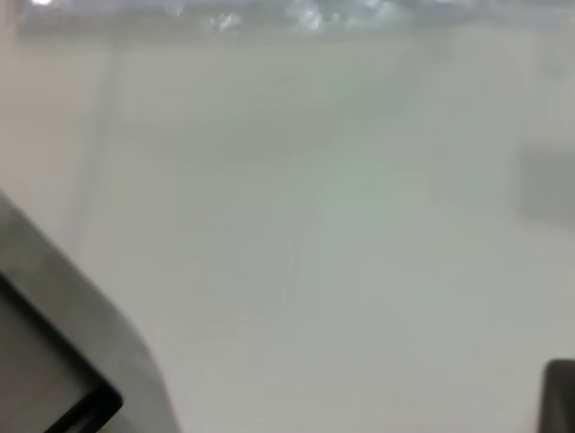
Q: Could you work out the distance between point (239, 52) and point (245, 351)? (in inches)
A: 3.8
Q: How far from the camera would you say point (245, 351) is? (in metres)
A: 0.269
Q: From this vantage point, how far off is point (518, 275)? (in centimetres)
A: 22.2
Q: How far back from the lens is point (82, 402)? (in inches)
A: 11.0
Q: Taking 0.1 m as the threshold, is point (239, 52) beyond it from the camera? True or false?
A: true
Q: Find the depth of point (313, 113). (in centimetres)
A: 22.9
